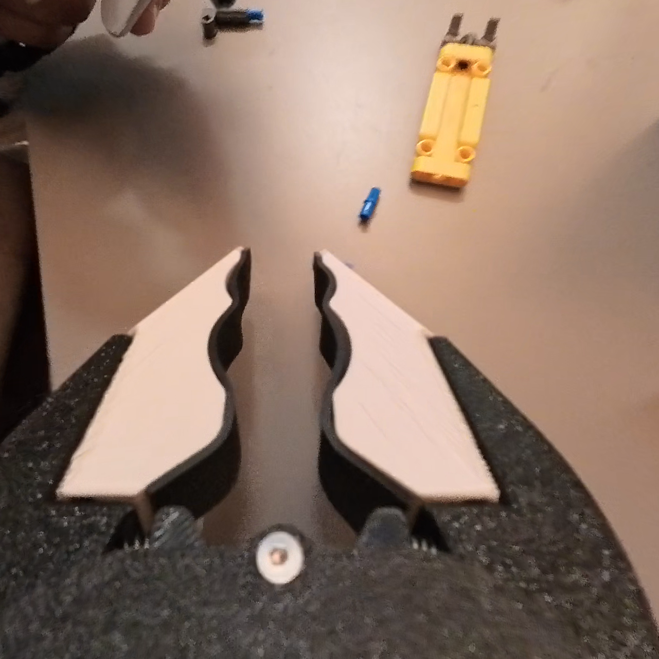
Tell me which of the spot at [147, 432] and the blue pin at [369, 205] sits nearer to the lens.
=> spot at [147, 432]
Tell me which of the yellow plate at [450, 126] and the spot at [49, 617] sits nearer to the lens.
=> spot at [49, 617]
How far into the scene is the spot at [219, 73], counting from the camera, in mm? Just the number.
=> 197
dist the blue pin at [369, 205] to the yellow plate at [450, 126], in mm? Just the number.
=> 55
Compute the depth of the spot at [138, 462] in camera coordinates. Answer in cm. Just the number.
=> 6.7
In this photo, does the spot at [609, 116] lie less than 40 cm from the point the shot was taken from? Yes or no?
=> yes
